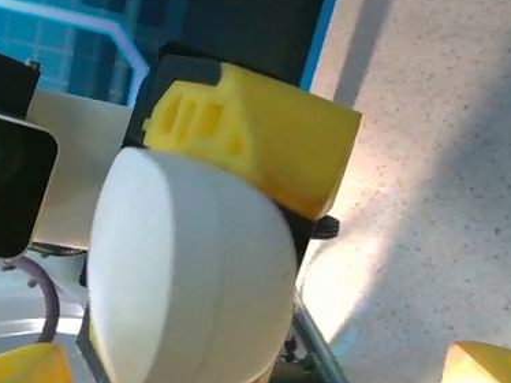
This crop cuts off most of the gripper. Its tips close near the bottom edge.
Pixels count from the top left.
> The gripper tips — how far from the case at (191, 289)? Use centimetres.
2.4 centimeters
